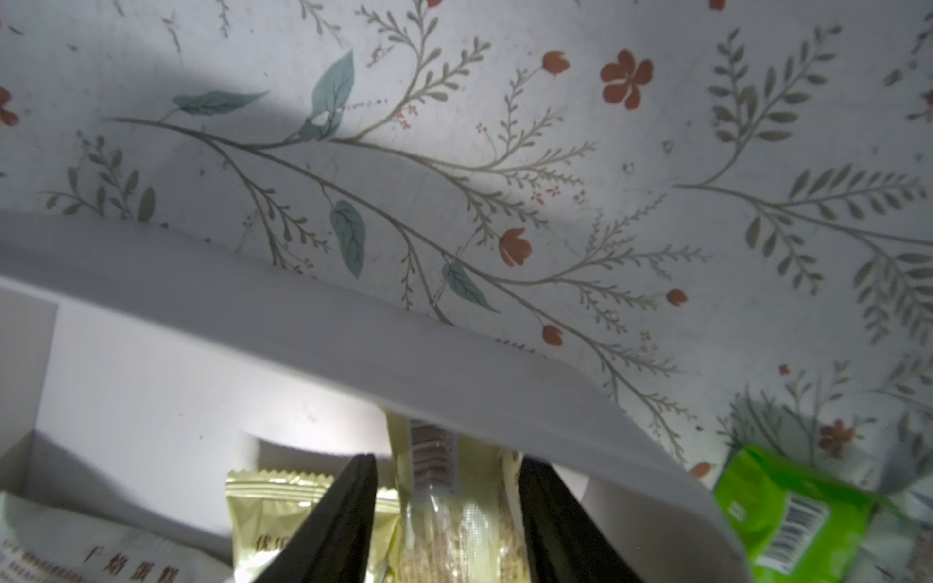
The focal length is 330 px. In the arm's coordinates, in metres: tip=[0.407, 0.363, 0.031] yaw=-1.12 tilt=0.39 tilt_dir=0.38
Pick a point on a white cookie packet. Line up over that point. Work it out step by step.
White cookie packet: at (63, 555)
Spot straight below the gripper: (452, 432)
Offset right in the image ≈ -0.118 m
Offset up in the image ≈ -0.026 m
Image right, in the arm's axes = (cos(yaw), sin(yaw)) = (cos(-1.12), sin(-1.12)) = (0.436, -0.900)
Image up, in the arm's axes = (-sin(yaw), cos(yaw)) = (0.900, 0.436)
Move = offset right × image right + offset up × image up = -0.118 × (0.436, -0.900) + (-0.026) × (0.900, 0.436) = (-0.075, 0.095) m
Goal = tip + move = (0.407, 0.363) + (-0.075, 0.095) = (0.332, 0.458) m
Distance to move = √((-0.075)² + 0.095²) = 0.121 m
Lined up already (within 0.02 m)? 0.121 ≥ 0.02, so no
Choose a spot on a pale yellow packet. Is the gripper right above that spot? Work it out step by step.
Pale yellow packet: at (270, 499)
Spot straight below the gripper: (452, 432)
Offset right in the image ≈ -0.057 m
Offset up in the image ≈ -0.012 m
Image right, in the arm's axes = (cos(yaw), sin(yaw)) = (cos(-1.12), sin(-1.12)) = (0.436, -0.900)
Image up, in the arm's axes = (-sin(yaw), cos(yaw)) = (0.900, 0.436)
Move = offset right × image right + offset up × image up = -0.057 × (0.436, -0.900) + (-0.012) × (0.900, 0.436) = (-0.036, 0.046) m
Goal = tip + move = (0.407, 0.363) + (-0.036, 0.046) = (0.371, 0.409) m
Distance to move = √((-0.036)² + 0.046²) = 0.058 m
Lined up (within 0.02 m)? 0.058 ≥ 0.02, so no
